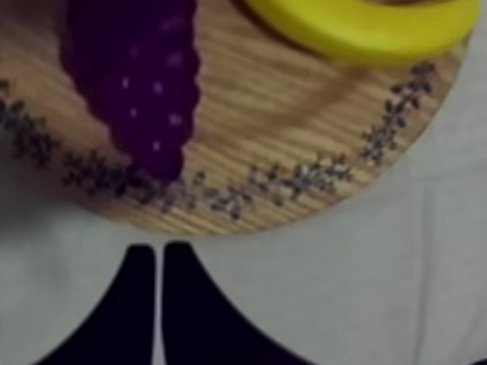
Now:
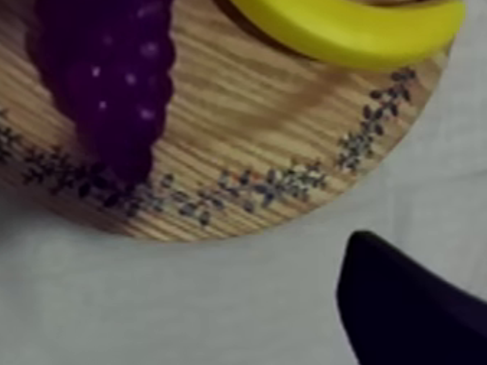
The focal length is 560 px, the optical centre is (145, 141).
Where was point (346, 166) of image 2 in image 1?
[370, 159]
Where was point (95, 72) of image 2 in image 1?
[125, 83]
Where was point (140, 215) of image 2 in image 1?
[174, 211]
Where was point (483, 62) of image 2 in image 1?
out of view
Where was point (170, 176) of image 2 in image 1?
[202, 174]
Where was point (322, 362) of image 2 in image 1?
[353, 348]
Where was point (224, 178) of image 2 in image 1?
[252, 173]
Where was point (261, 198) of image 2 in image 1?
[289, 192]
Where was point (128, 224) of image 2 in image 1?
[164, 220]
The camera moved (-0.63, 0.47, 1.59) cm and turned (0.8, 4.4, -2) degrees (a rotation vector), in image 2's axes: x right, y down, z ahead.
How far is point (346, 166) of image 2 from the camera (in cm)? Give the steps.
Match in image 1: (370, 159)
Lens distortion: too large to triangulate
Estimated depth ≈ 29.3 cm
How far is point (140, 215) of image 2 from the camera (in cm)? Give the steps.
Match in image 1: (174, 211)
Lens distortion: small
Corrected for the turn = (174, 211) rotated by (-0.8, -4.4, 2) degrees = (128, 219)
Disparity in x = 128 - 140 = -12 px
Pixels from centre = 128 - 145 = -17 px
Depth = (focal length * move right - pixels from centre * move ahead) / disparity = (560 * (-0.63) - (-17) * 1.59) / (-12) = (-352.8 - (-27.03)) / (-12) = -325.77 / (-12) = 27.1 cm
